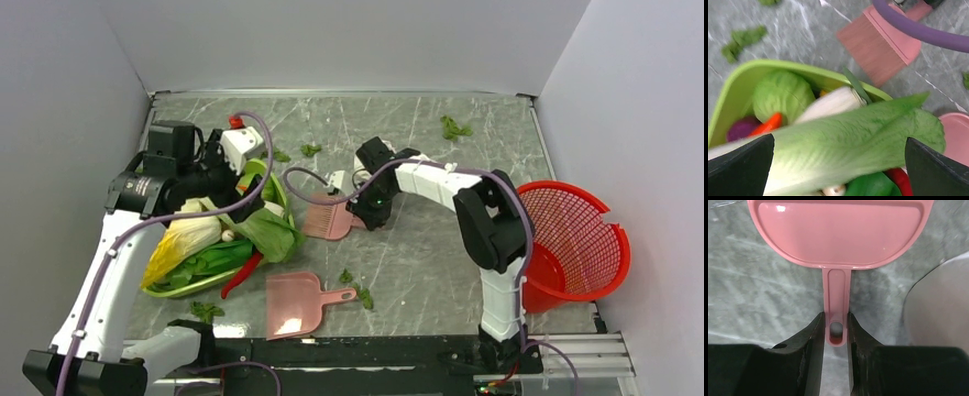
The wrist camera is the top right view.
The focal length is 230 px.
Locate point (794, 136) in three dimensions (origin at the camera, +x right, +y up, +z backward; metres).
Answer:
(-0.047, -0.042, -0.247)

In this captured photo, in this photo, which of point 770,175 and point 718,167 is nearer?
point 718,167

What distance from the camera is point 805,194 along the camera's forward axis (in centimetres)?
26.9

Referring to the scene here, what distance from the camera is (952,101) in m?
0.374

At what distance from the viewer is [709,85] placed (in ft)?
1.426

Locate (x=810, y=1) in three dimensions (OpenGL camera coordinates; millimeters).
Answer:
(-50, 172, -426)

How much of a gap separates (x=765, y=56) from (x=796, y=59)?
58 mm

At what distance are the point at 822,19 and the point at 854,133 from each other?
254 mm

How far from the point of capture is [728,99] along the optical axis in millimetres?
349

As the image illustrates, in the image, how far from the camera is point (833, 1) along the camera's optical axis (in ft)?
1.378

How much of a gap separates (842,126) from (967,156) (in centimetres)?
24.6

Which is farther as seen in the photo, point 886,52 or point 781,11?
point 781,11

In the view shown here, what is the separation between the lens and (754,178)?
11.8 cm

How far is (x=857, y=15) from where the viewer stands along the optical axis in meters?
0.412

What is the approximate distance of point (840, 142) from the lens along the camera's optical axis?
23.8cm

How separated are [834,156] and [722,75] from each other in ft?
1.005

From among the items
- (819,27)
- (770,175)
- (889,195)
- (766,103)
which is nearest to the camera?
(770,175)

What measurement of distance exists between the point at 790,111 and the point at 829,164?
114 mm

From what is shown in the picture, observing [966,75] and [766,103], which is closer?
[766,103]

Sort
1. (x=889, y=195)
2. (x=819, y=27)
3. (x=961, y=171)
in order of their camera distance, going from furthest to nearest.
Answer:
(x=819, y=27)
(x=889, y=195)
(x=961, y=171)

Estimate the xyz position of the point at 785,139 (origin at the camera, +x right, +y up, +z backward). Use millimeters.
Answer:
(-57, -45, -246)

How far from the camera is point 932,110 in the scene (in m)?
0.376

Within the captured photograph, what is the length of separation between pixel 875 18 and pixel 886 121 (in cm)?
22.3
